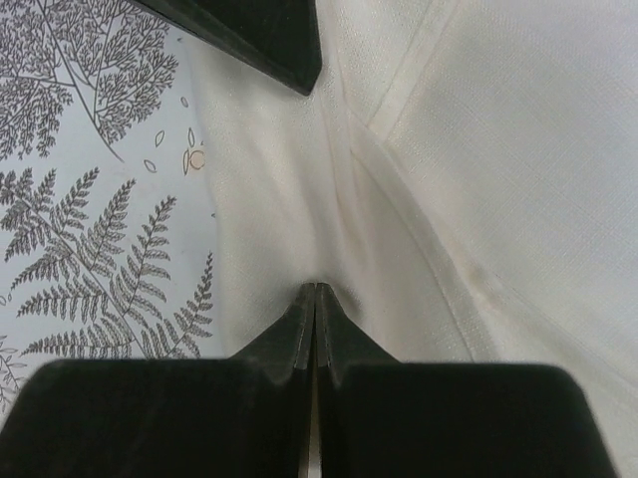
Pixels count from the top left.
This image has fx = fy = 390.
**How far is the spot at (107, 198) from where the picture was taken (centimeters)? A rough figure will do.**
17 cm

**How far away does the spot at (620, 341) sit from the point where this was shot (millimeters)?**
140 mm

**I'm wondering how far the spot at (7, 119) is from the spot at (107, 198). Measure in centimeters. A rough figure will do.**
6 cm

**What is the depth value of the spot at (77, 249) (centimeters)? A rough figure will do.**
17 cm

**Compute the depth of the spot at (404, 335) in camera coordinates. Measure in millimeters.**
150 mm

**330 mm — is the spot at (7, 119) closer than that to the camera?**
Yes

